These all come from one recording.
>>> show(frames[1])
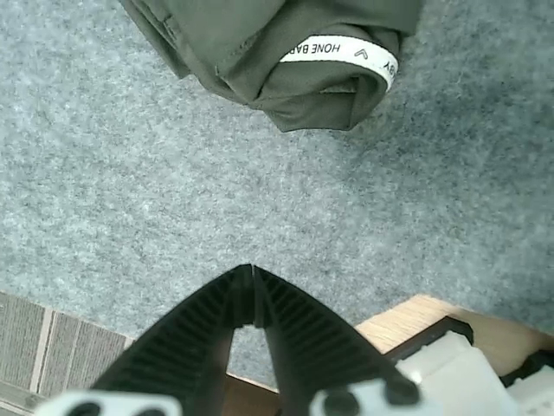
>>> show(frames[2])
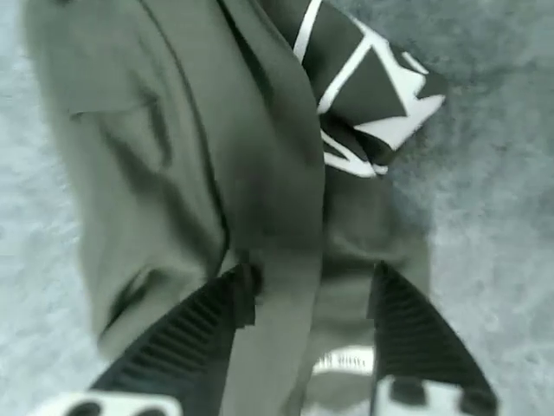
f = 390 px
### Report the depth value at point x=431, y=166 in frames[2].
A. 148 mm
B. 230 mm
A.

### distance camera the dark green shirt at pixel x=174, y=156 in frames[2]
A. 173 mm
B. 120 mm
B.

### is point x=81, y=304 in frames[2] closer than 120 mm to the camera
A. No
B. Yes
A.

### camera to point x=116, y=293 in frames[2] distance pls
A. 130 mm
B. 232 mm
A.

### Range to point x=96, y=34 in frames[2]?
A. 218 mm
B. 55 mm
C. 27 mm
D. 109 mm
D.

